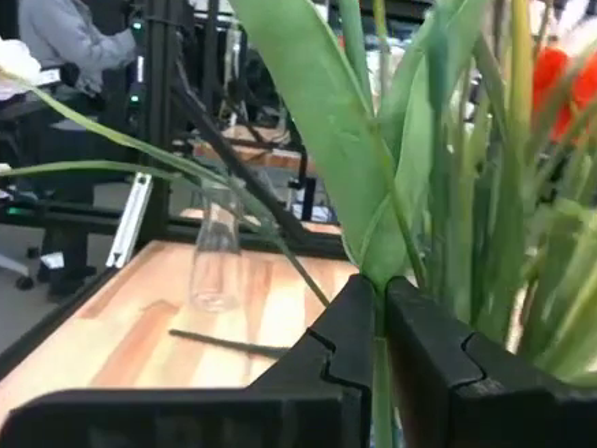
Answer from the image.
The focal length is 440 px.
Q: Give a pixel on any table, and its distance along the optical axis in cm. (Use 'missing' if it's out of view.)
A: [164, 350], 42.0 centimeters
